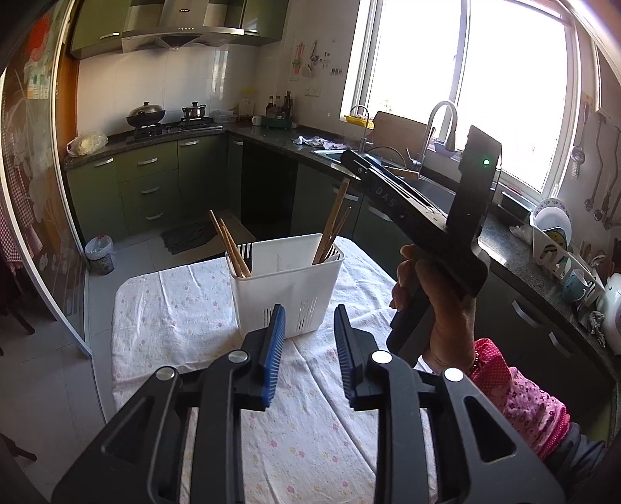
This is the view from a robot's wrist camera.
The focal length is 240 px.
Who is nearer to the camera, the point at (348, 72) or the point at (192, 184)?

the point at (348, 72)

camera to the point at (393, 157) distance pls

~1.15 meters

Could you estimate how far the point at (209, 223) is from the camera?

~1.91 meters

the camera and the point at (436, 155) more than 2 meters apart?

no

Could you tell me how far apart the point at (393, 157) and the point at (209, 223) really are?

~1.53 meters

How far away does the point at (264, 296) sit from the point where this was shot?

~0.28 meters

Distance of the point at (348, 72) relative to the point at (264, 296)?

~1.66 meters

The point at (184, 100) is how far from the camera?

~1.62 meters

